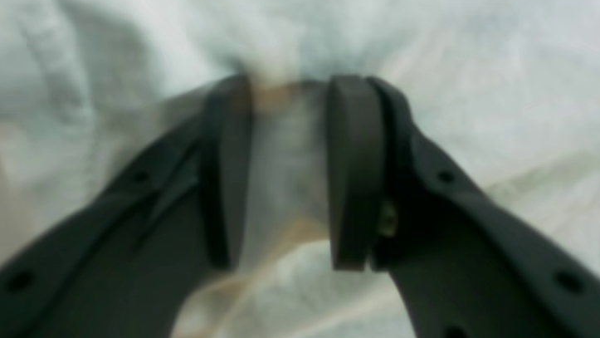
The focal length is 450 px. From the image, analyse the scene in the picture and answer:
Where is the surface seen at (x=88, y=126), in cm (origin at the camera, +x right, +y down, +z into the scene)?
(-4.9, -1.0, 10.3)

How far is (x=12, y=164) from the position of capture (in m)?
0.103

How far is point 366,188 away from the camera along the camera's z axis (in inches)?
3.45

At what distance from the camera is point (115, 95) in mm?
102

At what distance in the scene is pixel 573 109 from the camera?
118 millimetres

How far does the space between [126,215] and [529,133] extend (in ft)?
0.326

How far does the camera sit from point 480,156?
4.58 inches

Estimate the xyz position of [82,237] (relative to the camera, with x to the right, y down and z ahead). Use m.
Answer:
(-0.032, 0.010, 0.067)

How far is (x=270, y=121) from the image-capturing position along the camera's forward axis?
112mm

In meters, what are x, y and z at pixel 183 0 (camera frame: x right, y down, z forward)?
(-0.028, -0.040, 0.104)

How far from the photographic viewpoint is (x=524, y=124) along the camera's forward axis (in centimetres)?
11.7

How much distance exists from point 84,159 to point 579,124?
0.411 feet

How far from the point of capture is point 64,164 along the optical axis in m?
0.104

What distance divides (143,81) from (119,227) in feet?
0.139

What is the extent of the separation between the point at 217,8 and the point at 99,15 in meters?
0.027

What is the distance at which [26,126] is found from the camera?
10.2 centimetres

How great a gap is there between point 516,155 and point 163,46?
3.64 inches
